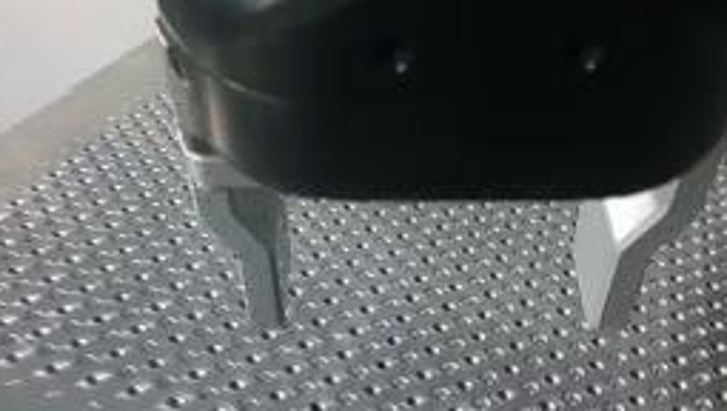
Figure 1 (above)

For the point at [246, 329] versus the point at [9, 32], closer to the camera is the point at [246, 329].
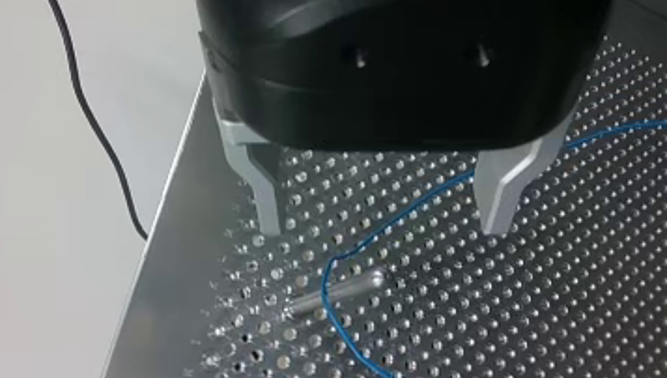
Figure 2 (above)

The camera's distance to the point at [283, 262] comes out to forty-two centimetres.
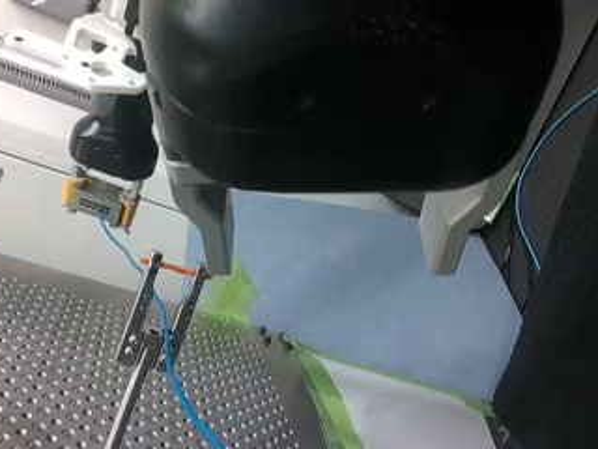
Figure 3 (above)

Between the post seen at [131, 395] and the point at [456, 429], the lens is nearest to the post seen at [131, 395].
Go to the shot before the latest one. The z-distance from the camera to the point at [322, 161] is forty-six centimetres.
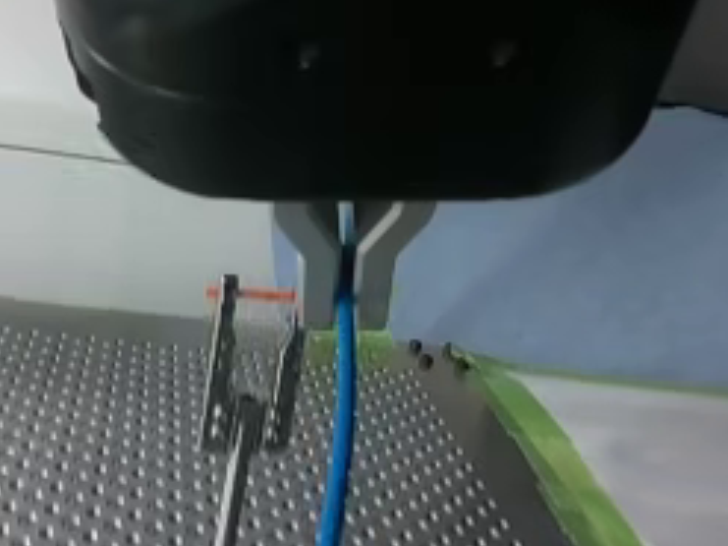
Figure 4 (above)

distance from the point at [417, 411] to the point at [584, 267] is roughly forty-six centimetres
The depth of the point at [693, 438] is sixty-nine centimetres.
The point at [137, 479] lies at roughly forty-six centimetres from the camera.
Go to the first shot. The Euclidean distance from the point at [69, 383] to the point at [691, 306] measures thirty-three centimetres.
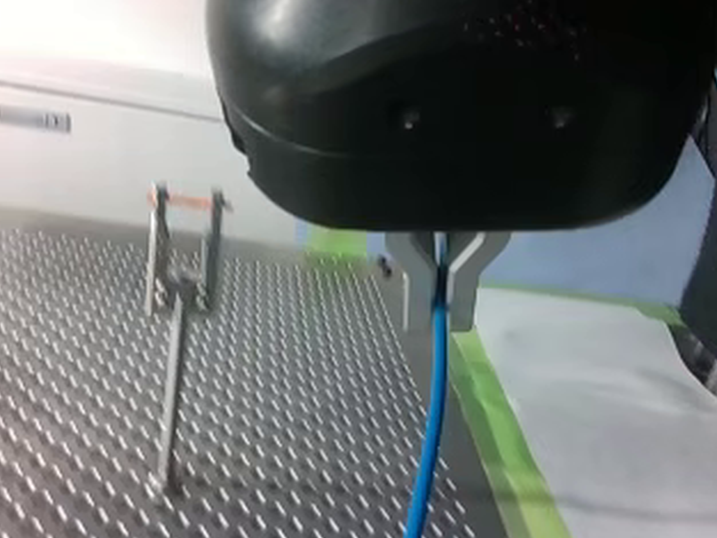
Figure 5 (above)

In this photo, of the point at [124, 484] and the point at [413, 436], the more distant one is the point at [413, 436].
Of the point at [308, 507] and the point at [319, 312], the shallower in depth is the point at [308, 507].
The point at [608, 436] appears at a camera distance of fifty-four centimetres.
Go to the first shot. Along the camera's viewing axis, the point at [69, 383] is thirty-eight centimetres out.
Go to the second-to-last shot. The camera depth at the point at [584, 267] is one hundred two centimetres.
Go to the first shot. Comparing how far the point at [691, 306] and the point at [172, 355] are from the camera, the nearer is the point at [172, 355].
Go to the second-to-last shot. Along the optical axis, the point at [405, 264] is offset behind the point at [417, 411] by thirty-nine centimetres.
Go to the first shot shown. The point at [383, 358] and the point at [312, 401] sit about five centimetres from each other.
